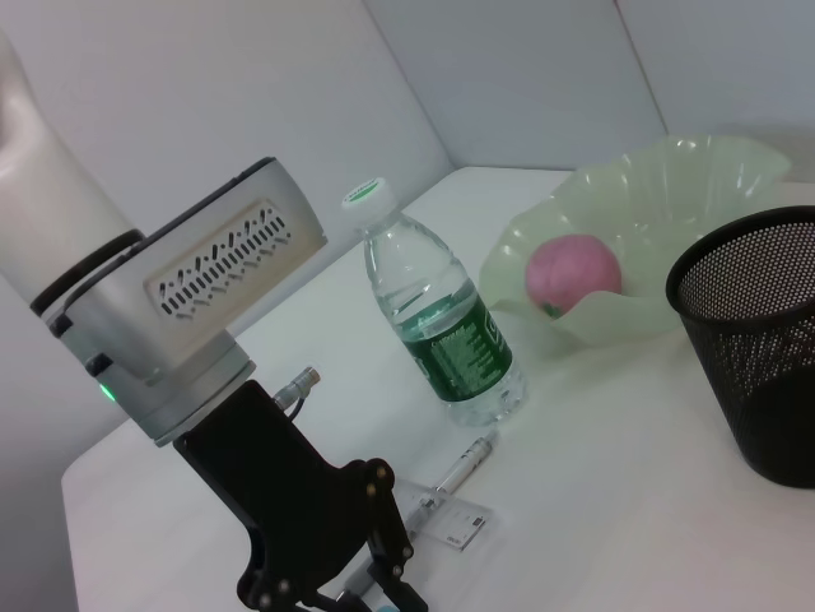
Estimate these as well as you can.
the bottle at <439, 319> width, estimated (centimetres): 6.0
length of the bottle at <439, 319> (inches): 7.2
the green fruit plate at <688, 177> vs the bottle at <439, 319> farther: green fruit plate
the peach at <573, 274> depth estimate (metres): 0.530
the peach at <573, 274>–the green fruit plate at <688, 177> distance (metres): 0.139
